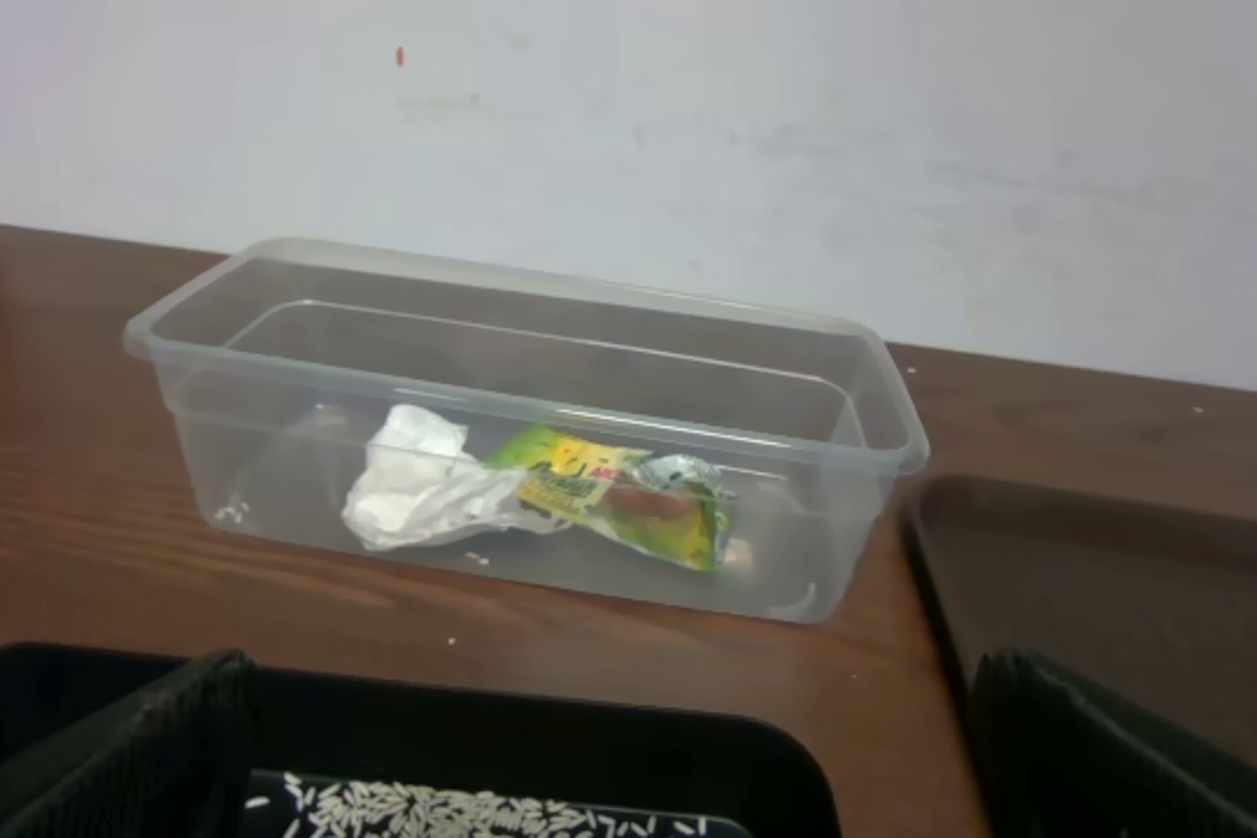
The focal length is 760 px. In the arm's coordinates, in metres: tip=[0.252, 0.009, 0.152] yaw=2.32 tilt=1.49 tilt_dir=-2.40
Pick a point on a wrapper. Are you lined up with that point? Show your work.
Wrapper: pixel (620, 494)
Spot straight below the gripper: below the picture
Offset right in the picture ≈ 0.013 m
Offset up in the picture ≈ 0.179 m
Picture right, in the arm's axes = (cos(yaw), sin(yaw)) = (cos(2.32), sin(2.32)) = (-0.681, 0.732)
Picture up, in the arm's axes = (-sin(yaw), cos(yaw)) = (-0.732, -0.681)
Move = offset right × picture right + offset up × picture up = 0.013 × (-0.681, 0.732) + 0.179 × (-0.732, -0.681) = (-0.140, -0.112) m
New position = tip + move = (0.252, 0.009) + (-0.140, -0.112) = (0.112, -0.103) m
Distance to move = √((-0.140)² + (-0.112)²) = 0.179 m
Lined up (within 0.02 m)? 0.179 ≥ 0.02, so no
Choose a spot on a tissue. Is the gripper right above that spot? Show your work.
Tissue: pixel (422, 480)
Spot straight below the gripper: below the picture
Offset right in the picture ≈ -0.069 m
Offset up in the picture ≈ 0.192 m
Picture right, in the arm's axes = (cos(yaw), sin(yaw)) = (cos(2.32), sin(2.32)) = (-0.681, 0.732)
Picture up, in the arm's axes = (-sin(yaw), cos(yaw)) = (-0.732, -0.681)
Move = offset right × picture right + offset up × picture up = -0.069 × (-0.681, 0.732) + 0.192 × (-0.732, -0.681) = (-0.094, -0.181) m
New position = tip + move = (0.252, 0.009) + (-0.094, -0.181) = (0.158, -0.172) m
Distance to move = √((-0.094)² + (-0.181)²) = 0.204 m
Lined up (within 0.02 m)? 0.204 ≥ 0.02, so no
